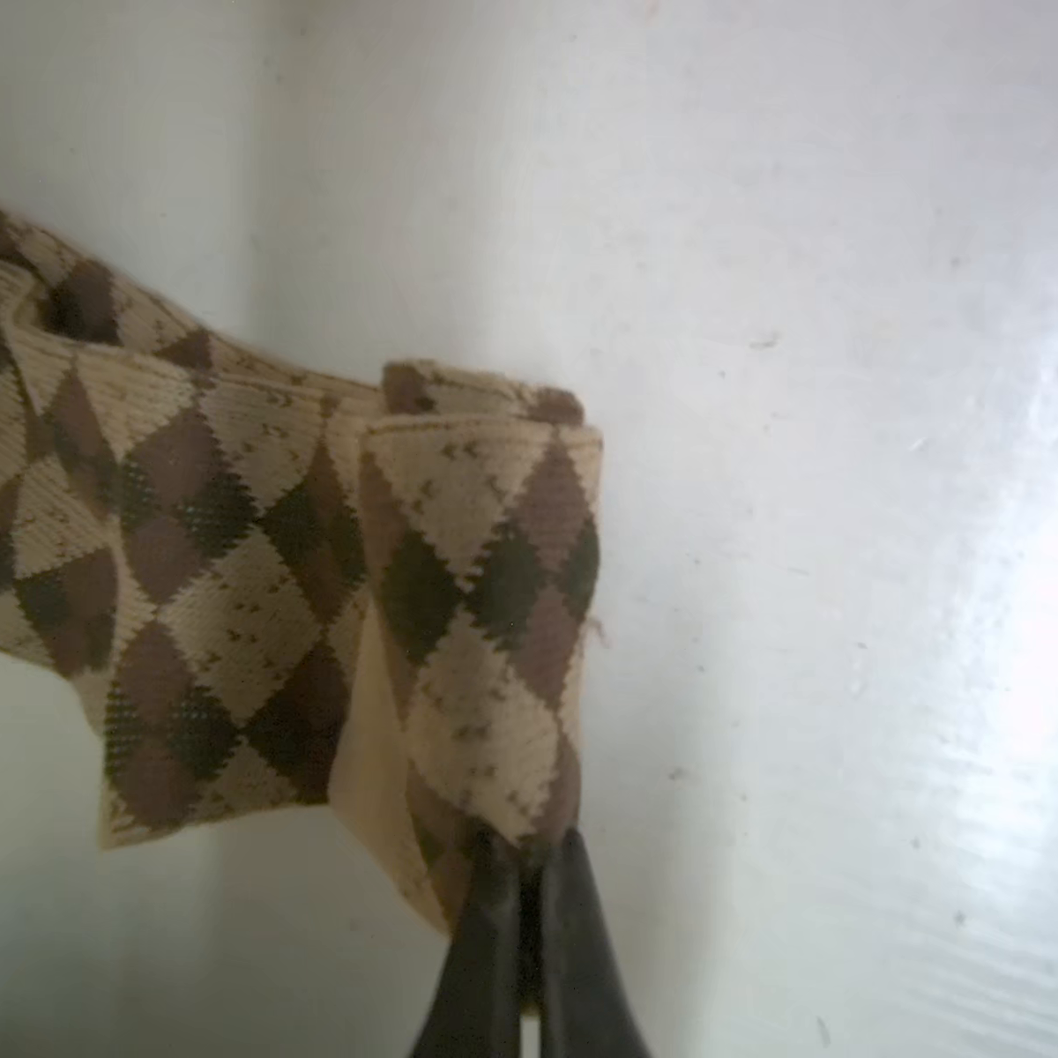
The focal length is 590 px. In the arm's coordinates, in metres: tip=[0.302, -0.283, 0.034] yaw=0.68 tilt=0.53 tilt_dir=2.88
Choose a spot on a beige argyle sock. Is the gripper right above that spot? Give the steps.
Beige argyle sock: pixel (236, 550)
Going straight down, the gripper lands at: (565, 799)
Offset right in the picture ≈ -0.058 m
Offset up in the picture ≈ 0.047 m
Picture right, in the arm's axes = (cos(yaw), sin(yaw)) = (cos(0.68), sin(0.68)) = (0.778, 0.629)
Picture up, in the arm's axes = (-sin(yaw), cos(yaw)) = (-0.629, 0.778)
Move = offset right × picture right + offset up × picture up = -0.058 × (0.778, 0.629) + 0.047 × (-0.629, 0.778) = (-0.075, 0.000) m
Goal = tip + move = (0.302, -0.283) + (-0.075, 0.000) = (0.227, -0.283) m
Distance to move = √((-0.075)² + 0.000²) = 0.075 m
Lined up (within 0.02 m)? 0.075 ≥ 0.02, so no
